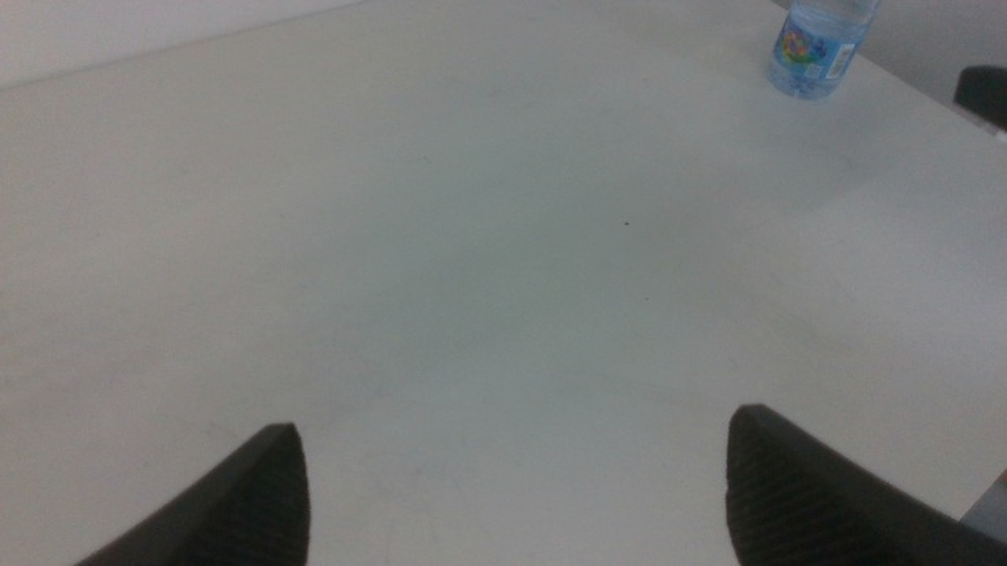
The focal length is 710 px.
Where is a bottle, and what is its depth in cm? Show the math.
Pixel: (826, 24)
Endpoints: (783, 27), (854, 55)
Apparent span = √((854 − 783)² + (55 − 27)²) = 76 px
True span ≈ 6.1 cm
Distance from the camera = focal length × true span / apparent span = 710 × 6.1 / 76 = 57.0 cm
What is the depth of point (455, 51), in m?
0.654
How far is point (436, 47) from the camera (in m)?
0.655
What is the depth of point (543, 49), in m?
0.665
